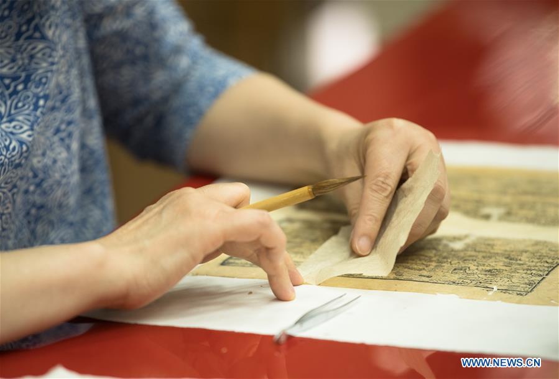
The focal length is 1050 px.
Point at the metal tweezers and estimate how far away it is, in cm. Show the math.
Location: (314, 317)
Edges: (273, 340), (359, 295)
Apparent span = sqrt((359 - 273)**2 + (340 - 295)**2) = 97 px
Physical span ~ 6.8 cm
Depth = focal length * physical span / apparent span = 1050 * 6.8 / 97 = 73.6 cm
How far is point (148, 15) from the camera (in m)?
1.103
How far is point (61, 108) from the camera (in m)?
0.973
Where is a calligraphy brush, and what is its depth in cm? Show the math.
Location: (301, 195)
Edges: (242, 208), (362, 176)
Apparent span = sqrt((362 - 242)**2 + (208 - 176)**2) = 124 px
Physical span ~ 9.1 cm
Depth = focal length * physical span / apparent span = 1050 * 9.1 / 124 = 77.1 cm
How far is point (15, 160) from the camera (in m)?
0.867
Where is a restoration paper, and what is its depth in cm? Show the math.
Location: (387, 234)
Edges: (313, 284), (439, 172)
Apparent span = sqrt((439 - 313)**2 + (284 - 172)**2) = 169 px
Physical span ~ 13.3 cm
Depth = focal length * physical span / apparent span = 1050 * 13.3 / 169 = 82.6 cm
